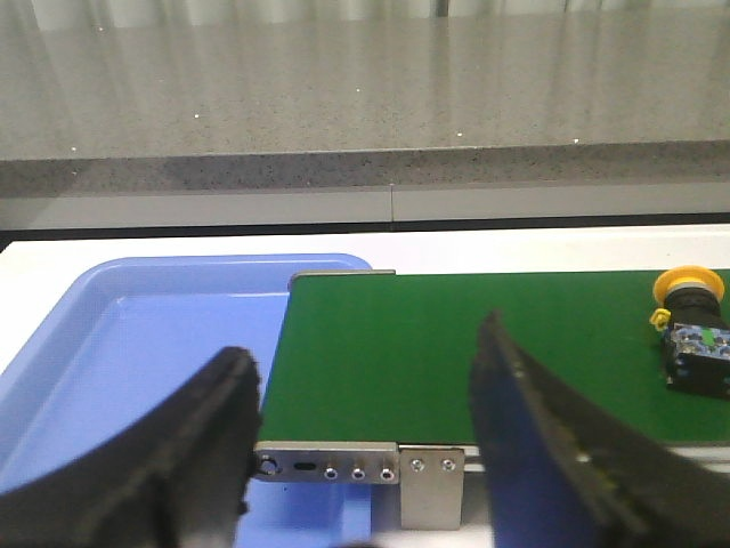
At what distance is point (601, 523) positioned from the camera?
65 mm

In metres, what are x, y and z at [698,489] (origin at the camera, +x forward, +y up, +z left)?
(0.066, -0.028, -0.039)

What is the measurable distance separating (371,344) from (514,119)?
0.344 metres

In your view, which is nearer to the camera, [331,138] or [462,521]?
[462,521]

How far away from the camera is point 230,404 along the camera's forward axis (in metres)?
0.094

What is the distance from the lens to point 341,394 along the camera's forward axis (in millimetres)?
322

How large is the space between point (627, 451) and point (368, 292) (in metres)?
0.330

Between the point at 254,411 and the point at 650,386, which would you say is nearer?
the point at 254,411

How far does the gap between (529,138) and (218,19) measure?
711 millimetres

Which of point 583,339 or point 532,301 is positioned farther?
point 532,301

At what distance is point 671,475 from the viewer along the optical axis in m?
0.069

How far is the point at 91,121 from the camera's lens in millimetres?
645

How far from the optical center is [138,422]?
0.083m

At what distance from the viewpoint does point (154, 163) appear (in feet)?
1.850

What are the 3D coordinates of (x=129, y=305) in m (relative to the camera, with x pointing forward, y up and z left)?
(0.507, -0.048, 0.212)

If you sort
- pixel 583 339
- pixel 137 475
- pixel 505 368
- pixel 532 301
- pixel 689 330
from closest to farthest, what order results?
pixel 137 475
pixel 505 368
pixel 689 330
pixel 583 339
pixel 532 301

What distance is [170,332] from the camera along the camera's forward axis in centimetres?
47.5

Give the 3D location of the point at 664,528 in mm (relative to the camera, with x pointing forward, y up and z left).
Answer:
(61, -30, -32)

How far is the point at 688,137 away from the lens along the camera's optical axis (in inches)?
21.21

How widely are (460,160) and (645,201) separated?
0.643ft

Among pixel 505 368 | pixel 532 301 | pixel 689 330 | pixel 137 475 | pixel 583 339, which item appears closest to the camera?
pixel 137 475

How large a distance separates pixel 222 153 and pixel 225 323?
7.01 inches

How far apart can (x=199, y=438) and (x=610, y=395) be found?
0.289 metres
